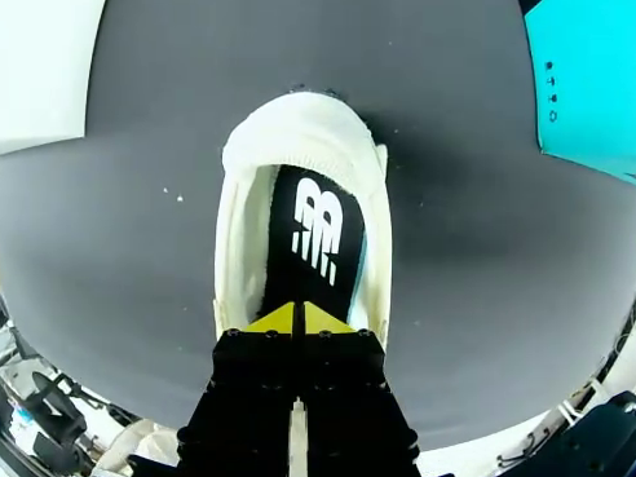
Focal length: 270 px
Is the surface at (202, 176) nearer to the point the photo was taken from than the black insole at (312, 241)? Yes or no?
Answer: no
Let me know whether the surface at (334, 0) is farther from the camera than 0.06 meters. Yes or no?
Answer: yes
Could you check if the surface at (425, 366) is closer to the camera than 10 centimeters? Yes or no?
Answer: no
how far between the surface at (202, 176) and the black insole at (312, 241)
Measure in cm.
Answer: 9.7
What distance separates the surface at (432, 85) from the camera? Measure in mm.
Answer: 159
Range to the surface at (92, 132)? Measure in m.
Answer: 0.173
